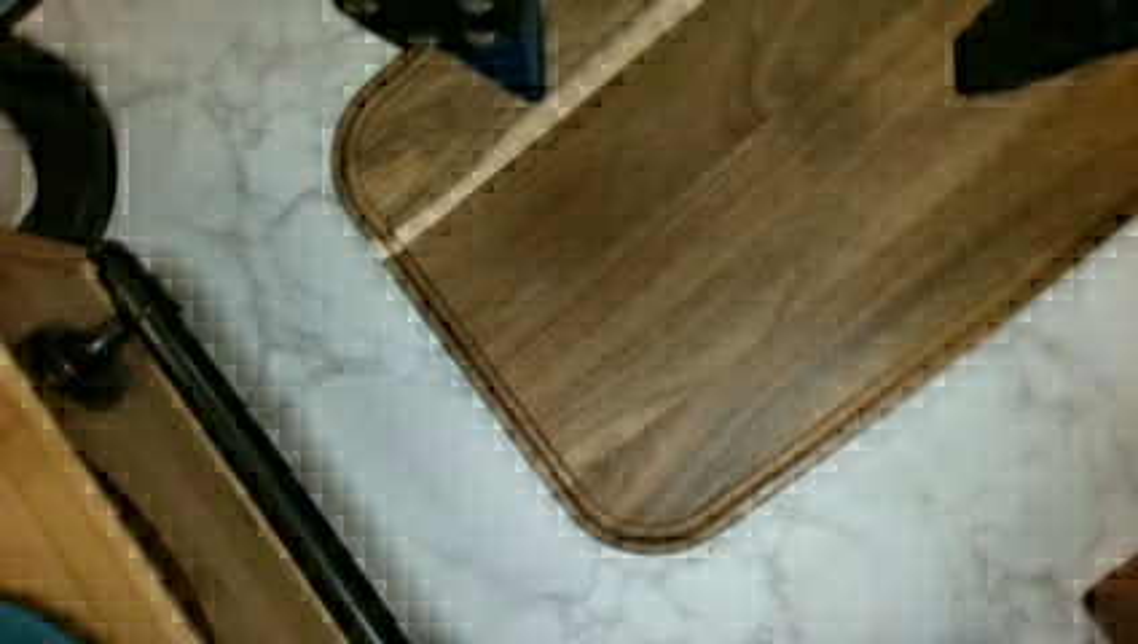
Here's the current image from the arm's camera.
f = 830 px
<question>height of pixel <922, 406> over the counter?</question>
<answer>approx. 0.0 cm</answer>
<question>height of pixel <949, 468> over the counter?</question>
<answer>approx. 0.0 cm</answer>
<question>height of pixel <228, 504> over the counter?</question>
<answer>approx. 4.0 cm</answer>
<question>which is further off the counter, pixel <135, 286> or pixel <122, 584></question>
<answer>pixel <122, 584></answer>
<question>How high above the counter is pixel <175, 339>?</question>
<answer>approx. 8.4 cm</answer>
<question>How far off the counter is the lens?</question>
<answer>approx. 44.7 cm</answer>
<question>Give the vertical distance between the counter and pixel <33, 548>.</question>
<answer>approx. 13.2 cm</answer>
